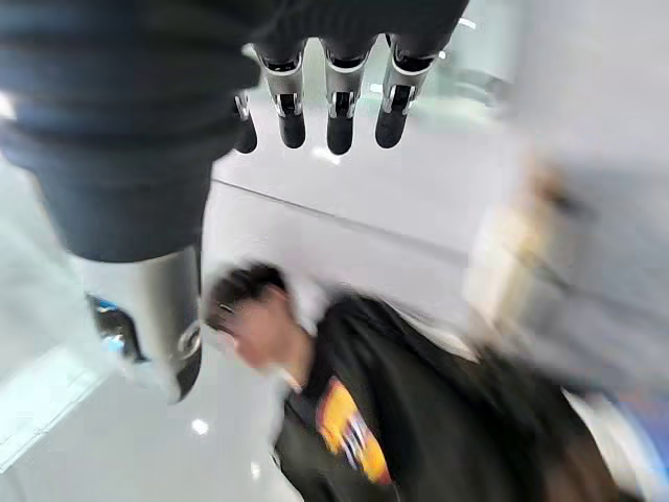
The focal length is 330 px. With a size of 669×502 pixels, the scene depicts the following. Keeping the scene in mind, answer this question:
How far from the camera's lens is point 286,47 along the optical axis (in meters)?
0.079

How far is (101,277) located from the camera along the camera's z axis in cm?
7.8

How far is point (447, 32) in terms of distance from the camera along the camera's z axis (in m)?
0.102

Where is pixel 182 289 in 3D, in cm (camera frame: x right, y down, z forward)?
(-4.3, 0.7, 10.3)

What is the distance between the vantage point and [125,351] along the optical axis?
120 millimetres

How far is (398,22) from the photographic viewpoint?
0.062 meters

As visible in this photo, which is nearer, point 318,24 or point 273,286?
point 318,24

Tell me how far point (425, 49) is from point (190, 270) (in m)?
0.103

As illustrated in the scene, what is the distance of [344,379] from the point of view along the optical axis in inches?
25.59

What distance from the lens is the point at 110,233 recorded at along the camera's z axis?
6.3 centimetres

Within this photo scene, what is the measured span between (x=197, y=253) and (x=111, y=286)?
2.3 cm

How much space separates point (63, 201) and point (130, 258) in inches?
0.81

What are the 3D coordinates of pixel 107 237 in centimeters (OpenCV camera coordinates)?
(-4.1, -0.6, 6.4)

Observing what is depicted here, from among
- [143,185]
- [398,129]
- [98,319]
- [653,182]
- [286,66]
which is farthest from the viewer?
[653,182]

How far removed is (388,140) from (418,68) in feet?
0.193

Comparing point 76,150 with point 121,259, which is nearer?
point 76,150

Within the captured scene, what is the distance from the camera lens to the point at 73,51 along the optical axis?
38 mm

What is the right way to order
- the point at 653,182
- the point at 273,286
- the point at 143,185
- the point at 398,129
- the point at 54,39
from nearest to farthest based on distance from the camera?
the point at 54,39 < the point at 143,185 < the point at 398,129 < the point at 653,182 < the point at 273,286

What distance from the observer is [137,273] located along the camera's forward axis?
7.8cm

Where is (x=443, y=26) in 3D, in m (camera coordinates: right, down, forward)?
(0.034, -0.065, 0.089)

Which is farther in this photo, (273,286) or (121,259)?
(273,286)

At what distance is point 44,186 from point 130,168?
1.3cm
